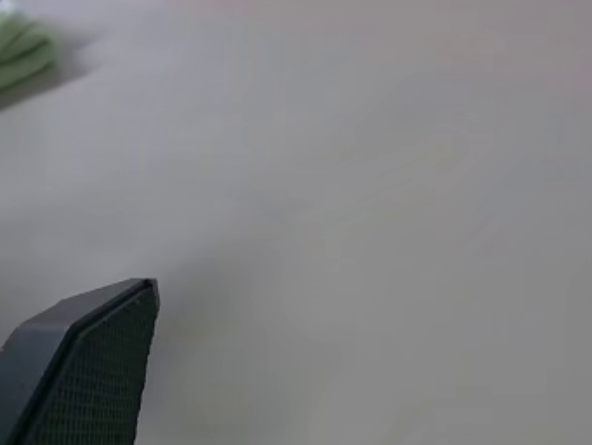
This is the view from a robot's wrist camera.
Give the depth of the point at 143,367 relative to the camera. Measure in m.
Somewhere near 0.096 m.

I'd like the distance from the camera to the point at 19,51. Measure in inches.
Its depth is about 20.6 in.

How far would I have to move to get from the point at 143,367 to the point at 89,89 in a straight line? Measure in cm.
Estimated: 44.1 cm.

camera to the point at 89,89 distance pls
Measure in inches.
Maybe 19.7 in.

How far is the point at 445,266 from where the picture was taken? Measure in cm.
Maybe 31.1 cm.

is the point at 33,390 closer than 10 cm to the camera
Yes.

